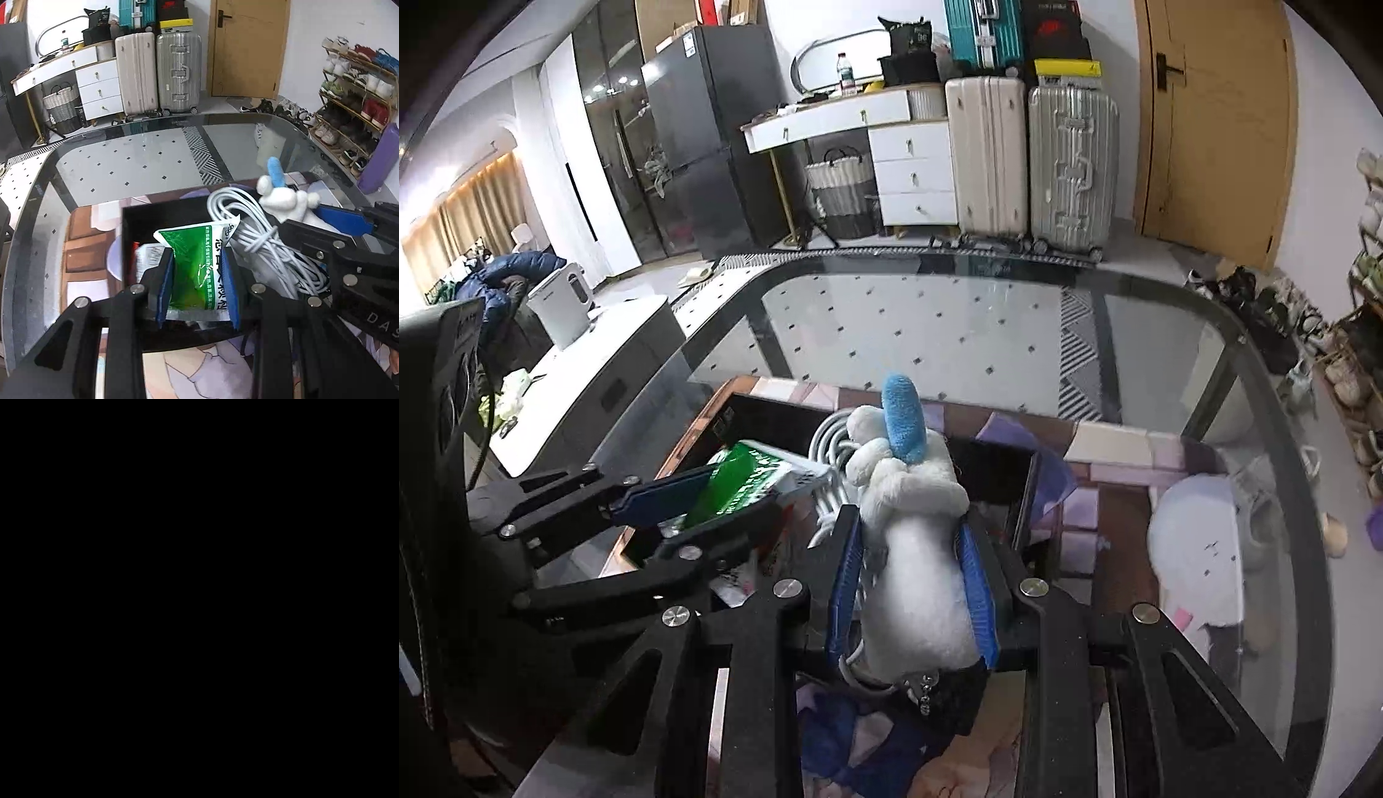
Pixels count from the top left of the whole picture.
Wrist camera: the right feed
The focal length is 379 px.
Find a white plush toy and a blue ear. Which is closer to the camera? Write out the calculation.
White plush toy: pixel (916, 553), depth ≈ 10.3 cm
Blue ear: pixel (902, 418), depth ≈ 12.6 cm
Comparison: 10.3 < 12.6
Answer: white plush toy
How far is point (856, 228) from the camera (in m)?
1.653
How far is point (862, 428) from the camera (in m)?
0.130
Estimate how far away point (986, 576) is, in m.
0.085
